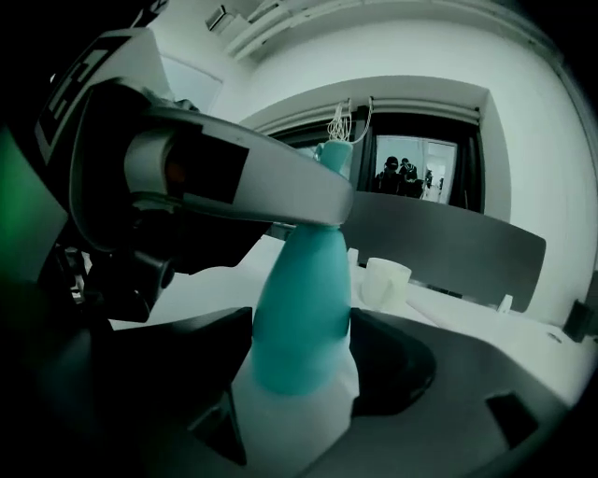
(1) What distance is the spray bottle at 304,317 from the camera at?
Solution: ~5.4 centimeters
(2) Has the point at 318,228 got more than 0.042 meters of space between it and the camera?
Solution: Yes
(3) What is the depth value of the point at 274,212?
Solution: ~6.2 centimeters
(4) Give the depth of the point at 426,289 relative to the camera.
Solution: ~32.8 centimeters
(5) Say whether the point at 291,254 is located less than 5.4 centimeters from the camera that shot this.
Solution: No
